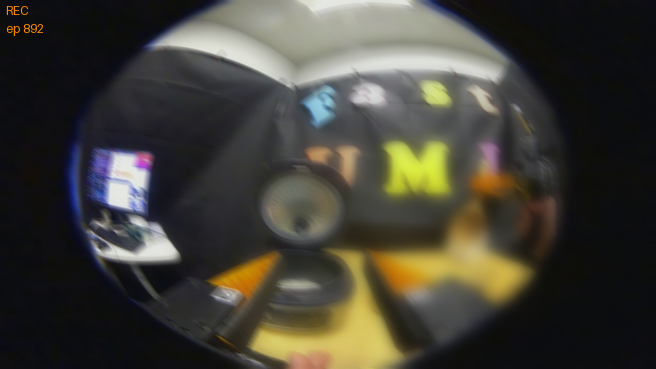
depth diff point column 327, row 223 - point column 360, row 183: -45.0cm
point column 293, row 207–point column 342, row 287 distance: 21.5cm
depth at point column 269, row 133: 106.5cm
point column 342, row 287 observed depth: 21.2cm
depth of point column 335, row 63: 149.1cm
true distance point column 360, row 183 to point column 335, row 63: 186.7cm
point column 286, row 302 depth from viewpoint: 16.3cm
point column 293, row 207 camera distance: 35.3cm
